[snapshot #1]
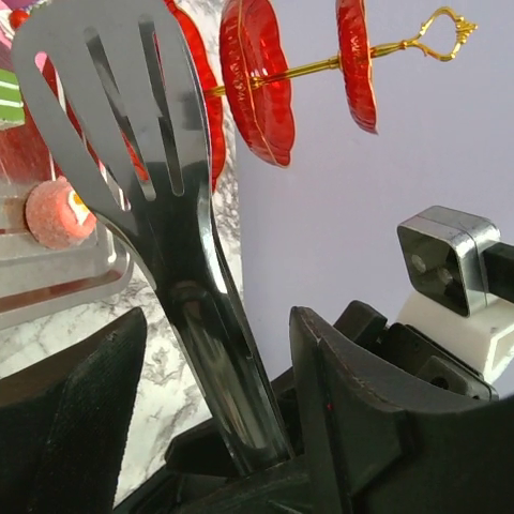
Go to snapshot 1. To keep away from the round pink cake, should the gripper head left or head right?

Right.

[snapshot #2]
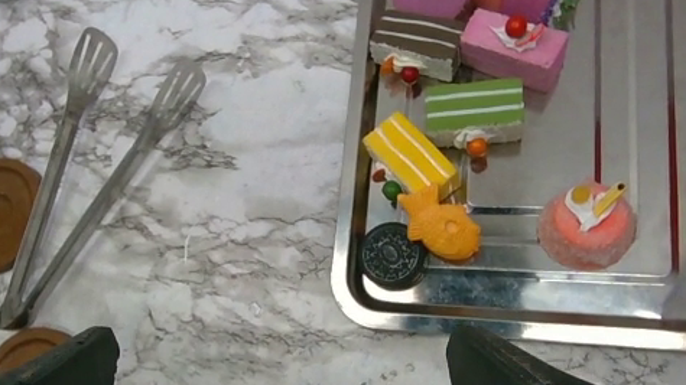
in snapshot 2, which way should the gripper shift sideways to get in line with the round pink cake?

Right.

